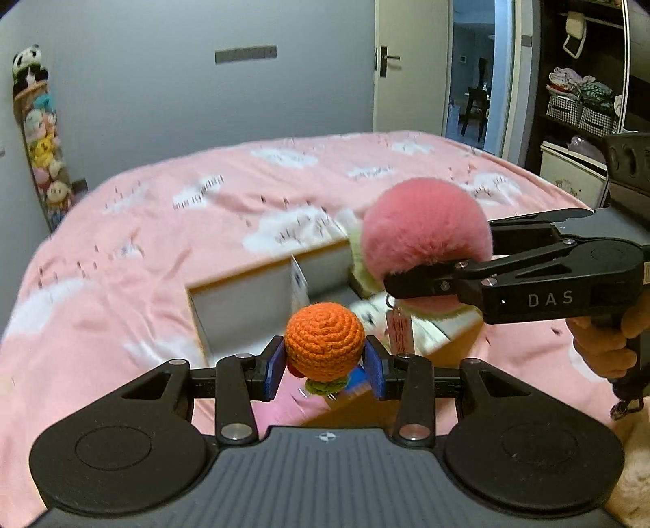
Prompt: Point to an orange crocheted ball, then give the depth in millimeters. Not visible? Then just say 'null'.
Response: 323,336, 135 mm

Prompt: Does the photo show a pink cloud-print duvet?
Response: yes

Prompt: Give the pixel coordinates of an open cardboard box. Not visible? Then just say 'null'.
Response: 239,300

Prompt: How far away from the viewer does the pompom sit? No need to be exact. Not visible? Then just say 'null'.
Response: 155 mm

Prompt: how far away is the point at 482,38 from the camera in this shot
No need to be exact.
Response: 3714 mm

